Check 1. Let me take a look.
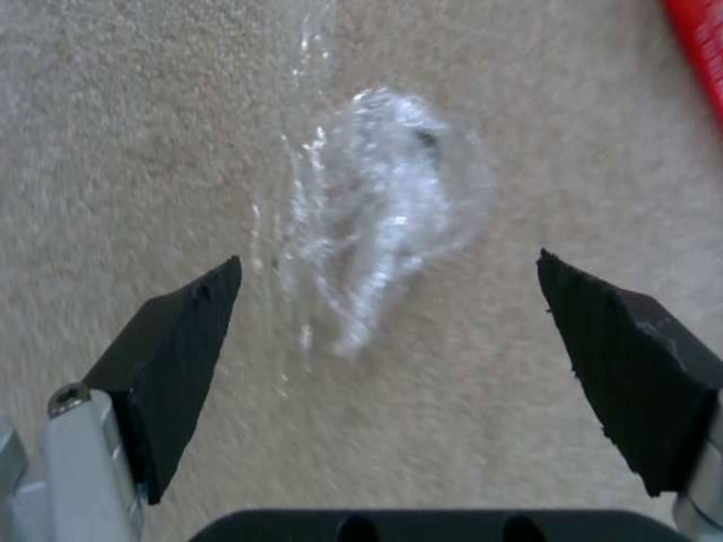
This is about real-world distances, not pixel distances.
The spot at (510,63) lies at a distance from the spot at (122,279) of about 24.4 centimeters.
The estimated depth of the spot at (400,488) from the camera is 20.4 centimeters.
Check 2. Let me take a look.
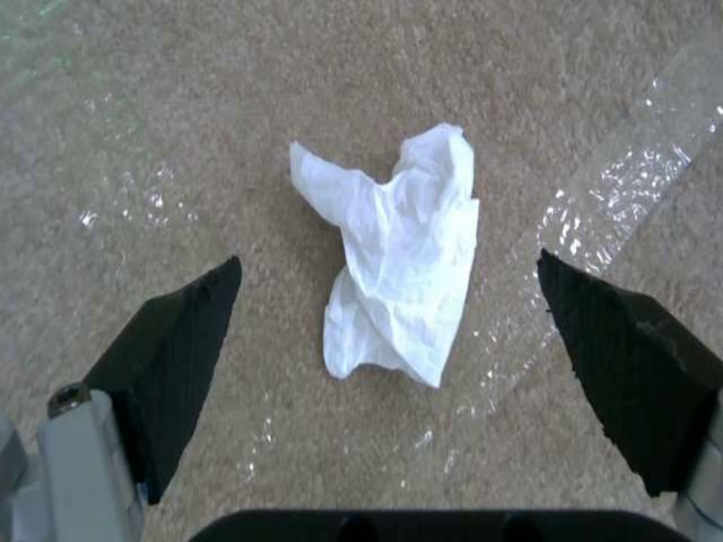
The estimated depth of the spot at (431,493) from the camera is 16.3 centimeters.
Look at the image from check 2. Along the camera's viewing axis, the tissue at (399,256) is 15.3 centimeters out.
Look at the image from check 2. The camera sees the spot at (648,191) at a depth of 19.2 centimeters.
